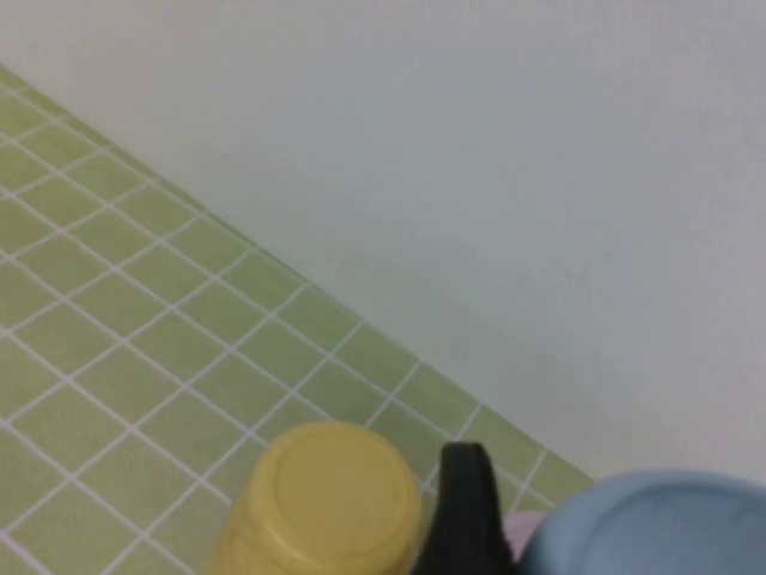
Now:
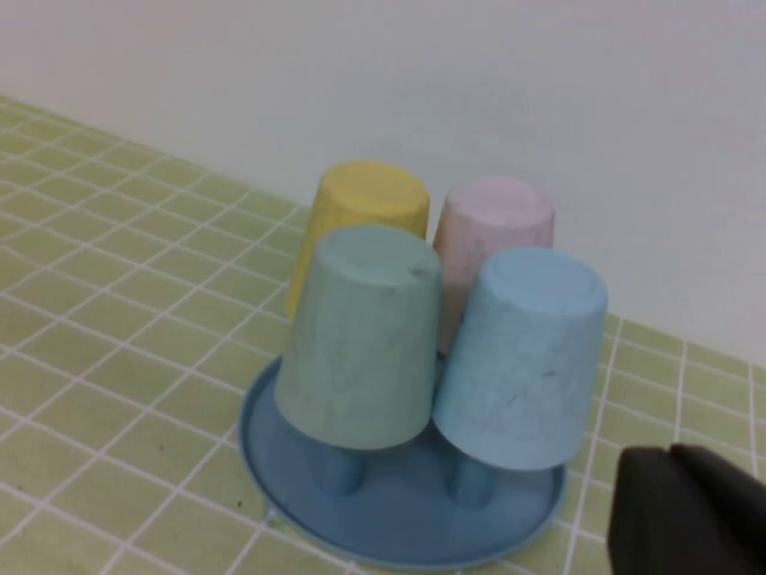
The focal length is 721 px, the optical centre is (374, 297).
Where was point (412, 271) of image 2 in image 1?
out of view
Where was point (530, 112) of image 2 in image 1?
[611, 296]
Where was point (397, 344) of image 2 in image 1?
out of view
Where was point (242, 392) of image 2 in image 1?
out of view
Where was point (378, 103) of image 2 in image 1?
[413, 220]
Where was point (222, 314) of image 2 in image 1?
[155, 489]
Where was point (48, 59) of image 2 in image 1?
[24, 46]
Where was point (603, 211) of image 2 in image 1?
[680, 434]
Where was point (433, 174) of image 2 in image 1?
[468, 319]
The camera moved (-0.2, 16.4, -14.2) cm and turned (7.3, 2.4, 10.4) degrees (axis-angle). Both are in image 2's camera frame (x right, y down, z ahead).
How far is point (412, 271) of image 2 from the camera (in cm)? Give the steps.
In image 1: out of view, so can't triangulate
Depth ≈ 31.1 cm
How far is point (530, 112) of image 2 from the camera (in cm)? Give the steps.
In image 1: (611, 296)
Lens distortion: small
Corrected for the turn = (611, 296) rotated by (-7.3, -2.4, -10.4) degrees = (583, 347)
Parallax in y = 347 − 112 = 235 px
Pixels from centre = 347 − 297 = 50 px
Depth = (focal length × move down − pixels from centre × move ahead) / parallax = (721 × 16.4 − 50 × (-14.2)) / 235 = (11824.4 − (-710)) / 235 = 12534.4 / 235 = 53.3 cm
